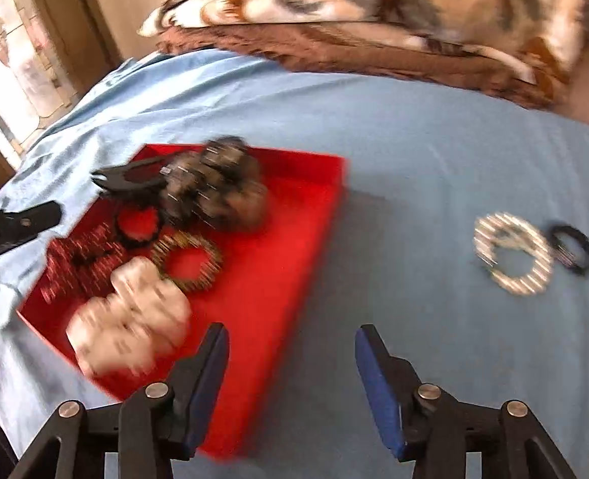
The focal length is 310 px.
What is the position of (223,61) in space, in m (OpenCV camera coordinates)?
(-0.127, -0.324, 0.487)

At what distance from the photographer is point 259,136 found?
347 millimetres

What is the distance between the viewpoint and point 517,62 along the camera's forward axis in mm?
314

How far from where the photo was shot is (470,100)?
0.353m

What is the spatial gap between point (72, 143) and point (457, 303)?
1.941ft

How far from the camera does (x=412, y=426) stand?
64mm

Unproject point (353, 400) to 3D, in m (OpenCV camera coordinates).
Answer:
(0.035, 0.096, 0.166)

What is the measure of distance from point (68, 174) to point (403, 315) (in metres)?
0.495

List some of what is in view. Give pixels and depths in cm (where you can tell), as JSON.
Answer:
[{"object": "silver ring", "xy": [514, 252]}, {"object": "red tray", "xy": [297, 265]}, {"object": "blue sheet", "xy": [448, 153], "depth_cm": 28.6}, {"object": "gold ring", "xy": [191, 262]}]

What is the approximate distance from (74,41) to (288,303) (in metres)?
1.213

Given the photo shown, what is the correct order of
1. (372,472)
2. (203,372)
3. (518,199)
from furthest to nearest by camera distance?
(518,199) > (372,472) > (203,372)

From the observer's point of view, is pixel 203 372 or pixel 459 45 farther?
pixel 459 45

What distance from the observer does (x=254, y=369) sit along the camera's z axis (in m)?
0.183

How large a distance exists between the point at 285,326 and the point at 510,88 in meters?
0.464

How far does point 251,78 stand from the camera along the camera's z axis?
1.509ft

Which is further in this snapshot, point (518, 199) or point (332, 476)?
point (518, 199)

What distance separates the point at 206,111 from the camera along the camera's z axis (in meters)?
0.400

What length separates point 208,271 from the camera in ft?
0.746
